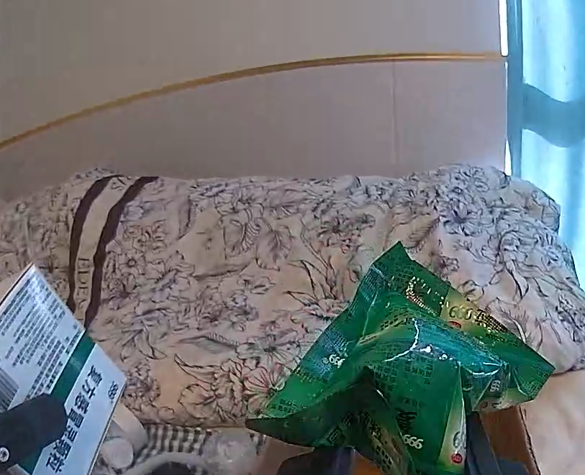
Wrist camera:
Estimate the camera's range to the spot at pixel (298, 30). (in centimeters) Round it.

About 126 cm

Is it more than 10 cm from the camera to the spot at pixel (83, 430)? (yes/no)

Yes

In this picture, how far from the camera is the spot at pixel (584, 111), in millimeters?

About 1140 mm

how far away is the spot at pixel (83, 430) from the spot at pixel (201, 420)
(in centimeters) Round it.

About 49 cm

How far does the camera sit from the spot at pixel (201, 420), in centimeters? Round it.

About 62 cm

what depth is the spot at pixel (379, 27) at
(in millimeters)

About 1192 mm

